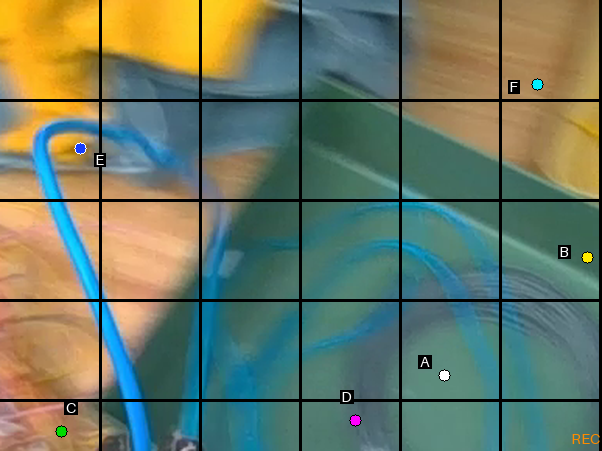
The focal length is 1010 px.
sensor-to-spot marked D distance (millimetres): 450
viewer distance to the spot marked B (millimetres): 469
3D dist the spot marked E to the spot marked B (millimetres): 237
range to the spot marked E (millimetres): 480
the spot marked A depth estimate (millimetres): 465
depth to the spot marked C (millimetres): 438
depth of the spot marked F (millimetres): 531
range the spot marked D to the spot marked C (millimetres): 132
